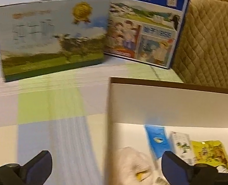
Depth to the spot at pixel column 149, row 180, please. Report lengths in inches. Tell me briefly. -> It's 12.8 inches away.
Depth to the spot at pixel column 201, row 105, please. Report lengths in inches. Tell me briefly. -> It's 17.0 inches away.
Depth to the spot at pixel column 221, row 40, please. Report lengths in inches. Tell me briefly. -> It's 30.8 inches away.
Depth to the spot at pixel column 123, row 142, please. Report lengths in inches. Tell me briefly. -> It's 16.7 inches away.
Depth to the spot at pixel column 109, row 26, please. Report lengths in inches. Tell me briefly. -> It's 23.6 inches away.
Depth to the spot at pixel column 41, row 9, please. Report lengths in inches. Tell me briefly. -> It's 17.1 inches away.
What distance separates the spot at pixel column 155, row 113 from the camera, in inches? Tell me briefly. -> 17.4 inches.
